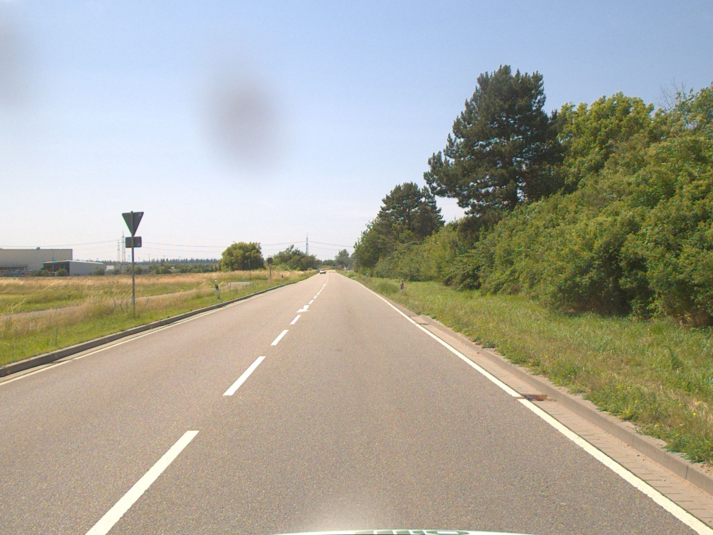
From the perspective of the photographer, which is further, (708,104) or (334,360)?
(708,104)

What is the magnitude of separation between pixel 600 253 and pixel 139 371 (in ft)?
38.1

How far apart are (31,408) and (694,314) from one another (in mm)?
12730

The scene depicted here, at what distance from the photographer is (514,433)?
6781mm

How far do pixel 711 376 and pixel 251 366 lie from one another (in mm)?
6832

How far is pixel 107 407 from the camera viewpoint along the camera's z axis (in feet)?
28.2

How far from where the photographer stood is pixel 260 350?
14085mm

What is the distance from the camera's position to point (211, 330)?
1981 cm

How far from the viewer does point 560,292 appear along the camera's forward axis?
20086 millimetres

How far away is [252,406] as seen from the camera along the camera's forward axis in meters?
8.19

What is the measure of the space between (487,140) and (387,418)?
121 ft

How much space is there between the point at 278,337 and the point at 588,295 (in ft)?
30.6

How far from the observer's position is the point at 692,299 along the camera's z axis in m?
15.5

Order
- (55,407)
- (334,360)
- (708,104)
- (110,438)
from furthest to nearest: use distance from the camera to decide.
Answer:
(708,104), (334,360), (55,407), (110,438)

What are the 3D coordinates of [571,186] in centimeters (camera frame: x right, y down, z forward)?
(1209, -434, 4009)

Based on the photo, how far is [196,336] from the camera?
17.9 m

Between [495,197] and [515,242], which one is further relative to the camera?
[495,197]

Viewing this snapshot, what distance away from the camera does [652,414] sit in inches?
260

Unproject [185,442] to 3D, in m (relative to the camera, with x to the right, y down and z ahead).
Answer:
(-1.52, 1.49, 6.47)

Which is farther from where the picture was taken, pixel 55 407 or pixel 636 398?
pixel 55 407

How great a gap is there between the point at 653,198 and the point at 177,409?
48.1ft

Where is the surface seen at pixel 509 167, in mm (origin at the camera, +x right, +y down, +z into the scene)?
(8617, -5361, 40362)

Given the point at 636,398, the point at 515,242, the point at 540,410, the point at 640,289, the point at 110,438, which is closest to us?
the point at 110,438
